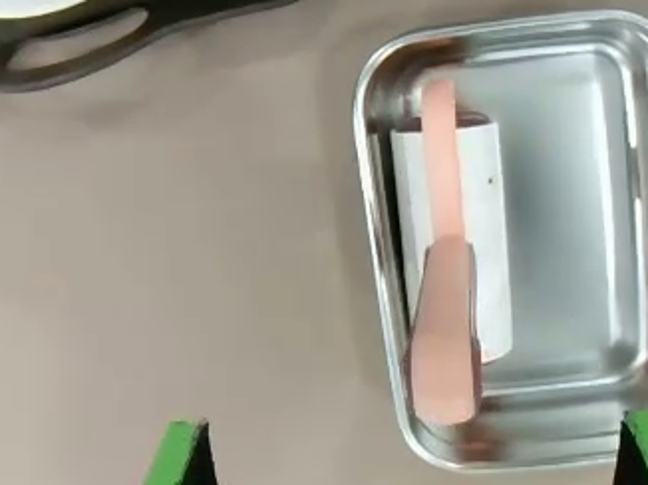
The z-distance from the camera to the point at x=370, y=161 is 0.272 m.
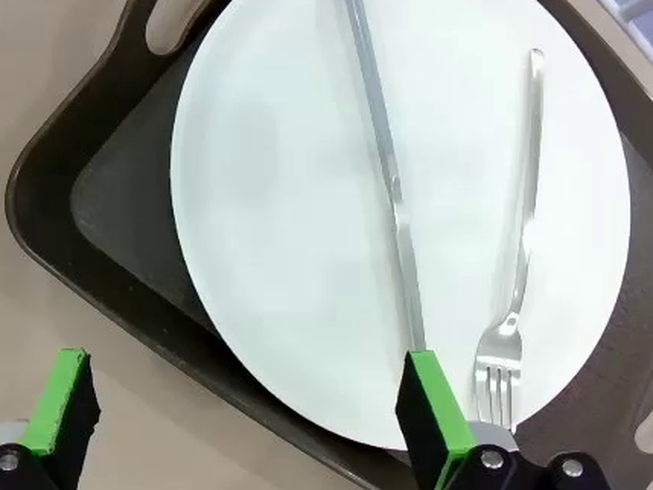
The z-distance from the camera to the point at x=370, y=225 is 0.247 m.
